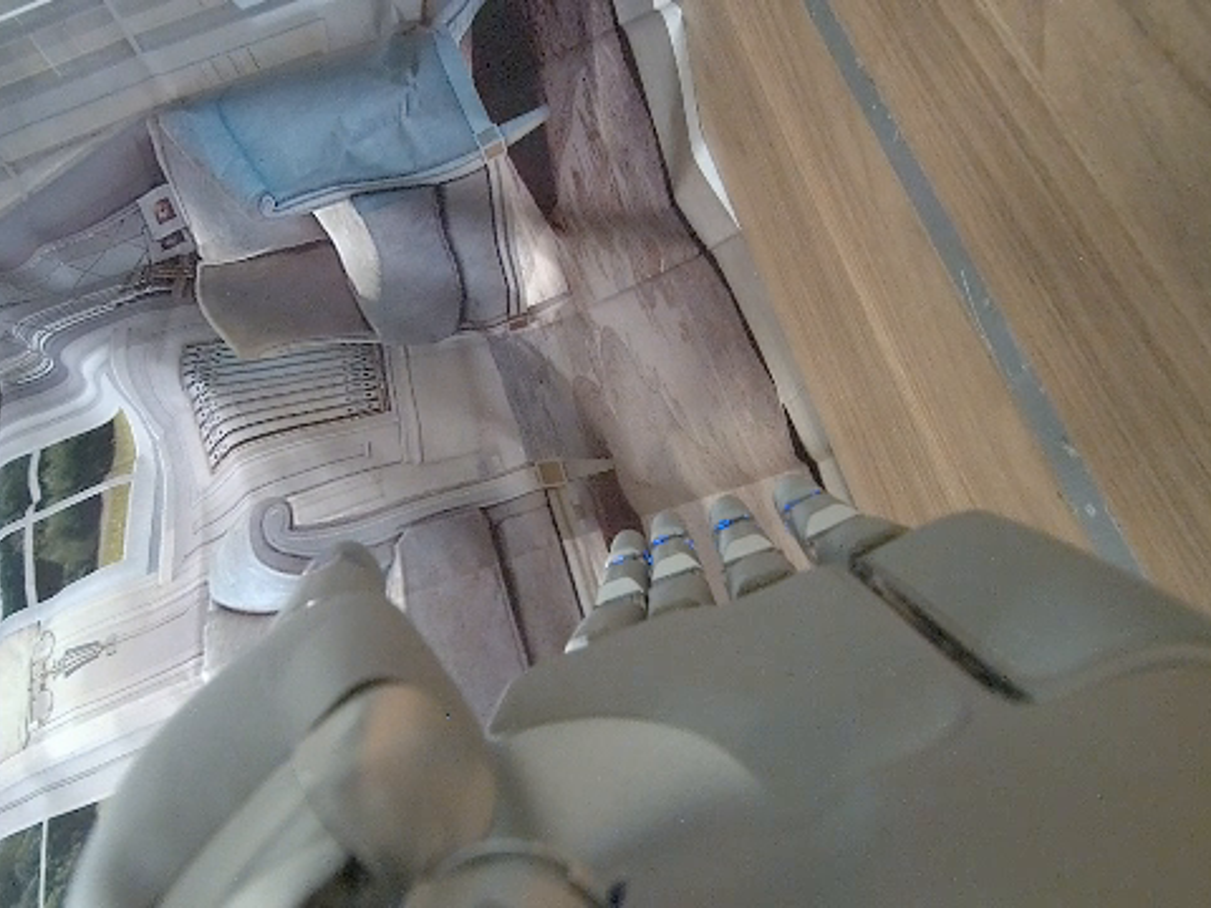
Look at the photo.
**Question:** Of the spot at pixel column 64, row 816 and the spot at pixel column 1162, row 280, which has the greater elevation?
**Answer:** the spot at pixel column 64, row 816

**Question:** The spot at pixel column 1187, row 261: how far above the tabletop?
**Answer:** around 0 millimetres

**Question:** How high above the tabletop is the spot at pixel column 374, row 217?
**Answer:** around 354 millimetres

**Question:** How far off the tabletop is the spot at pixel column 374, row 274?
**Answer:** around 379 millimetres

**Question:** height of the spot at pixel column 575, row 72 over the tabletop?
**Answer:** around 108 millimetres

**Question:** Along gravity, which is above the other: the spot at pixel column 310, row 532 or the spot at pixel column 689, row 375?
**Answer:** the spot at pixel column 310, row 532

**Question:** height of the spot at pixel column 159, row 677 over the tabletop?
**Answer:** around 602 millimetres

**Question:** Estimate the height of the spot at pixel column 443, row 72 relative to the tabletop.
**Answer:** around 232 millimetres

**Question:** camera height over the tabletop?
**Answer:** around 157 millimetres

